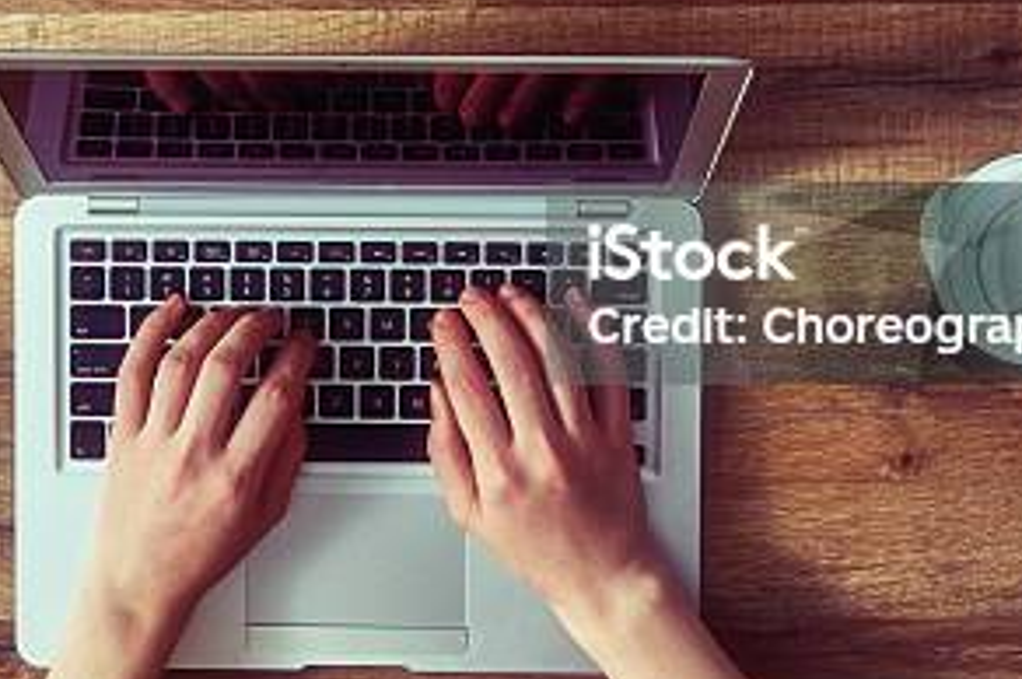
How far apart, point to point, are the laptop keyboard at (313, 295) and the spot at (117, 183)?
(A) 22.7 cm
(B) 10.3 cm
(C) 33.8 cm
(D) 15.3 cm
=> (B)
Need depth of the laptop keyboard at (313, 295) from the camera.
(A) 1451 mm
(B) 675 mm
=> (A)
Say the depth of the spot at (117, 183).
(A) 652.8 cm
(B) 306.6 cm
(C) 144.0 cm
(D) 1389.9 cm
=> (C)
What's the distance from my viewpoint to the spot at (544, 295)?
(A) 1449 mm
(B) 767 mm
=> (A)
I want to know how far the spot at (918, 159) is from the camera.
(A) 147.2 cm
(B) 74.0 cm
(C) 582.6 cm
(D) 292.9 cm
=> (A)
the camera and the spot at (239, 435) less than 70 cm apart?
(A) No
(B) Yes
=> (A)
